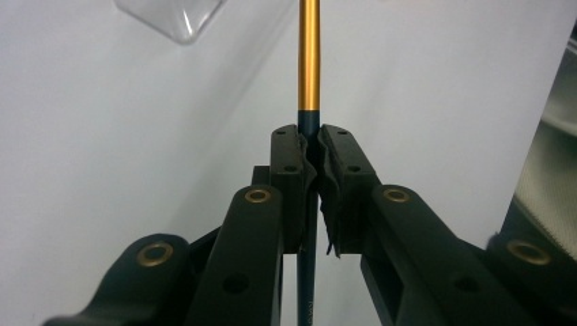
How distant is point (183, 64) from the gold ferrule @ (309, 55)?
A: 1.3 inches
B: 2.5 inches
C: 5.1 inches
C
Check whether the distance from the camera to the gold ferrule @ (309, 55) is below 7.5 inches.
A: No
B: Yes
B
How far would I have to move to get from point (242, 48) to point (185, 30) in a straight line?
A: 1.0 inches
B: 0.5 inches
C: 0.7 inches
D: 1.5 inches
D
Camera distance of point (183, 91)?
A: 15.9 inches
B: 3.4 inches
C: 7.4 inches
C
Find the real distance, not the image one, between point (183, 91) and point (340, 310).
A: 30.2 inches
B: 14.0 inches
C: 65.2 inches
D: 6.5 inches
D
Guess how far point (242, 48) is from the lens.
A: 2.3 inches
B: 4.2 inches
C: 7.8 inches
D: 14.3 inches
C
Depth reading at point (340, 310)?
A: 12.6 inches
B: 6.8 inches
B
